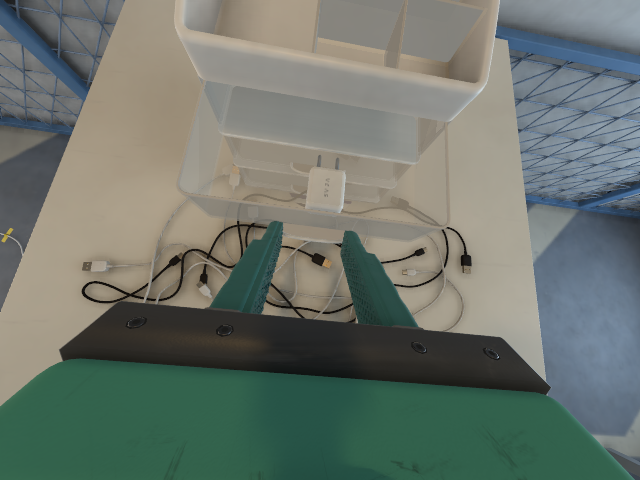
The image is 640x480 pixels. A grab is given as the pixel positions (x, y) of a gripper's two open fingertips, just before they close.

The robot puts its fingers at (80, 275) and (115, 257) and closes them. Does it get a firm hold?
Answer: No

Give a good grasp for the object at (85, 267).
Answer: [[96, 284], [107, 249]]

